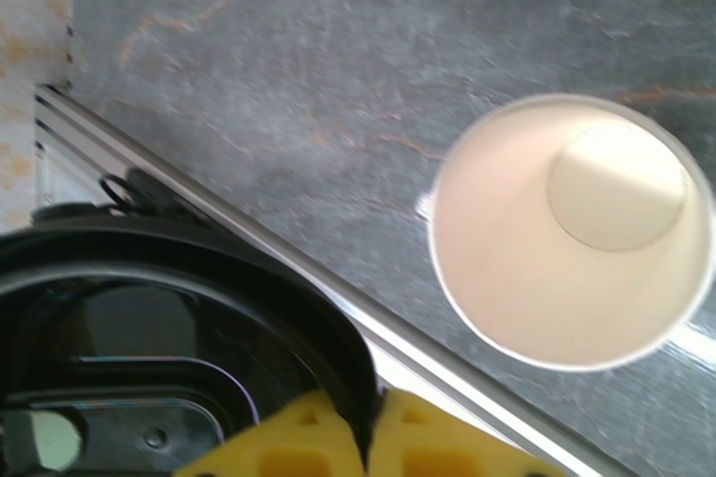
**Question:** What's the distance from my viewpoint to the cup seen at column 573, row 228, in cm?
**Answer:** 25.2

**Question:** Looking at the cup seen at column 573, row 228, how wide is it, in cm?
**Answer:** 8.5

